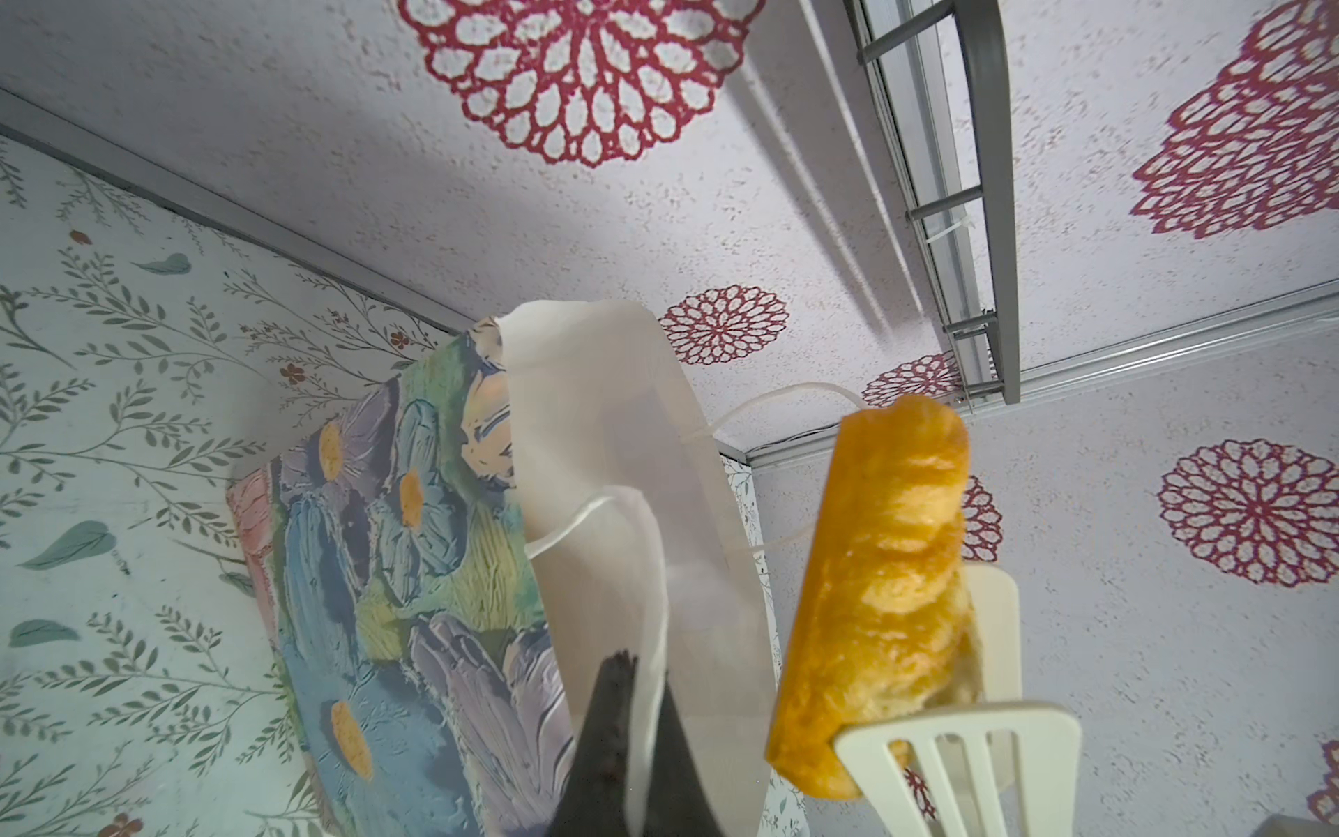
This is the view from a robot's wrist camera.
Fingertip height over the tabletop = 30.9 centimetres
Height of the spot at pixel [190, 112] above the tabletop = 4.6 centimetres
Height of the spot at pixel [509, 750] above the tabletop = 24.3 centimetres
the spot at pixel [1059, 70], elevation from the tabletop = 48.8 centimetres
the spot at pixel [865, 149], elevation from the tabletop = 36.6 centimetres
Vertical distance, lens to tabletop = 37.9 centimetres
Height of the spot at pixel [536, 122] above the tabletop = 19.5 centimetres
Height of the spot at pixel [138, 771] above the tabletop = 0.0 centimetres
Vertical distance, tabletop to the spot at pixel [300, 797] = 0.0 centimetres
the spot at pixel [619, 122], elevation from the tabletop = 23.7 centimetres
